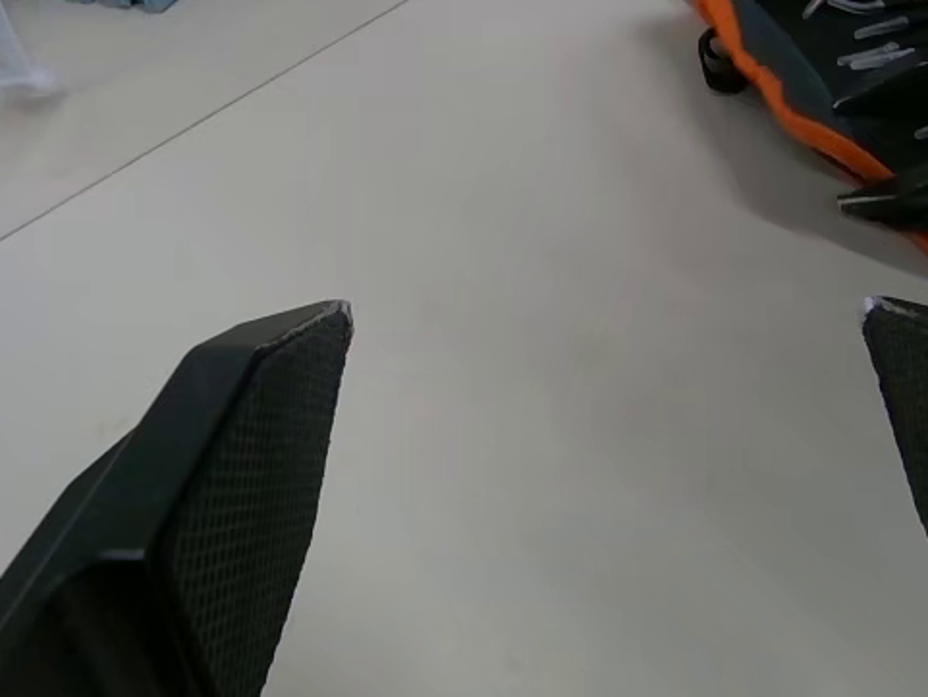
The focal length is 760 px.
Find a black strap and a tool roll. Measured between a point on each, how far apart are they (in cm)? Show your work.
Black strap: pixel (722, 76), depth: about 28.5 cm
Tool roll: pixel (888, 14), depth: about 30.3 cm
Offset in the image plane: about 7.7 cm
Depth offset = 30.3 - 28.5 = 1.8 cm
Straight-line distance = sqrt(offset in the image plane^2 + depth offset^2) = sqrt(7.7^2 + 1.8^2) = 7.9 cm
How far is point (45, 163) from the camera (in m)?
0.287
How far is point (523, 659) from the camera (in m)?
0.147
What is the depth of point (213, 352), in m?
0.072
